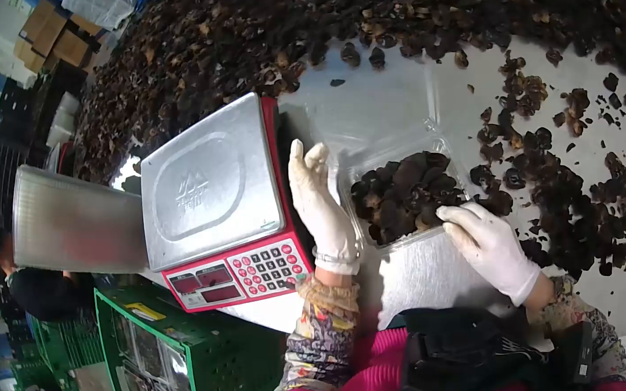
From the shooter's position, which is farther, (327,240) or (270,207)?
(270,207)

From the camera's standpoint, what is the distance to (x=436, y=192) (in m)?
0.36

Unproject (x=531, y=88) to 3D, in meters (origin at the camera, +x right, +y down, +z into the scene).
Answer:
(0.371, -0.190, 0.337)

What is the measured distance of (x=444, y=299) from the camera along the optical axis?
355mm

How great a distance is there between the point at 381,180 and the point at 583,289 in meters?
0.40

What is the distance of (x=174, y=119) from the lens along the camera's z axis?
0.56 meters

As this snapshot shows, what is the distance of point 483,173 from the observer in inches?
13.79

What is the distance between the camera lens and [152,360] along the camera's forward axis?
47.0cm

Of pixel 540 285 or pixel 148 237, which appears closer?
pixel 540 285

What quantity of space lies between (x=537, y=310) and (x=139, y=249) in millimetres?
824

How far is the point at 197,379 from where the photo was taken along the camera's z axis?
0.37 m

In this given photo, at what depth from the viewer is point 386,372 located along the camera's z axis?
0.737 feet

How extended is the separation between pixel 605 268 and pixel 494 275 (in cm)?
27.7

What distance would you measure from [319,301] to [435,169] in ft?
0.77

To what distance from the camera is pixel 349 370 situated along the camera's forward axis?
0.31m

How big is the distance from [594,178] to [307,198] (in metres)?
0.48

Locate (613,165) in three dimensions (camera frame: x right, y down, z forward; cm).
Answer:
(51.4, -4.9, 25.1)

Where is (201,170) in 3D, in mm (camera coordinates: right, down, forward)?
(-181, -38, 414)

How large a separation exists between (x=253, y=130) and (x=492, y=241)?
34.6cm

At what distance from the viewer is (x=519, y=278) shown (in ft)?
0.75
